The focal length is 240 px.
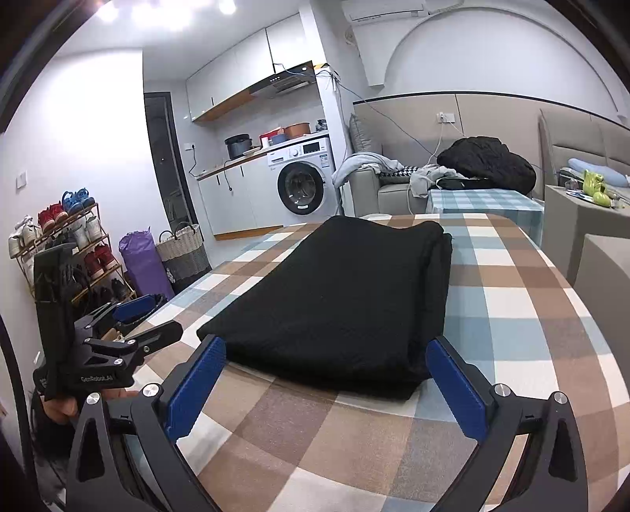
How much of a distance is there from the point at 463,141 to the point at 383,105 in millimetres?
949

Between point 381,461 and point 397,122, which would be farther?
point 397,122

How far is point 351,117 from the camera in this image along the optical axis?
1709 mm

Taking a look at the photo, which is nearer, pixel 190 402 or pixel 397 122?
pixel 190 402

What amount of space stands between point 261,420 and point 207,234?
3.060m

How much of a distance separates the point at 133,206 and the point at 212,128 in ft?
6.261

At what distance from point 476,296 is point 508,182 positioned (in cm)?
148.1

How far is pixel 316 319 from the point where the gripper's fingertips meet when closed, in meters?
0.108

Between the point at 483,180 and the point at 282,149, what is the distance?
1.638 metres

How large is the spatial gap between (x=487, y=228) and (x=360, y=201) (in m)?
1.353

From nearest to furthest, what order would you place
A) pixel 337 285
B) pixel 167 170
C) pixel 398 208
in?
pixel 337 285 → pixel 398 208 → pixel 167 170

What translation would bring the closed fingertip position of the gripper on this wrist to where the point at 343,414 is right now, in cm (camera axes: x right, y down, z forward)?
(1.3, 7.3, 3.6)

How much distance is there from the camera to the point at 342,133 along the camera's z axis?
1.729 meters

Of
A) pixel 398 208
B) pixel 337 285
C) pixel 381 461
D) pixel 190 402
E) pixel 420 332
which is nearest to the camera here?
pixel 190 402

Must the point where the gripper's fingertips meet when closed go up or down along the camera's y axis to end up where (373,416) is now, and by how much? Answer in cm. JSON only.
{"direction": "down", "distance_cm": 7.2}

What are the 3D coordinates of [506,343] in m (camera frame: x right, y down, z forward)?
(0.173, 0.067, 0.176)

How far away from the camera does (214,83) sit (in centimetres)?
194.3

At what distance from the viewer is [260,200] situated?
92.12 inches

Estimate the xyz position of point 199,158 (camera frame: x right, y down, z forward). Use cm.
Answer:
(-160.2, -146.2, 252.2)

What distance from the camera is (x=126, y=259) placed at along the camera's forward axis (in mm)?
1186

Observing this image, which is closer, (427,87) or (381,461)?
(381,461)

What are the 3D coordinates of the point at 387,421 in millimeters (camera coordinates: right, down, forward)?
(46, 110, 151)

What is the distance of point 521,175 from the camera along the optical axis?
109.5 cm

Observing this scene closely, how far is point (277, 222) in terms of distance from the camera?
2.379 metres

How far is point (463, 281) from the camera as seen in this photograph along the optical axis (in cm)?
28.7

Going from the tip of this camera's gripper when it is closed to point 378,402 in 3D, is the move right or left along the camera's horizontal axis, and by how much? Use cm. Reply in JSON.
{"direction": "right", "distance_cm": 4.1}

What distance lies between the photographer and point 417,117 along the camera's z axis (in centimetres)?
188.2
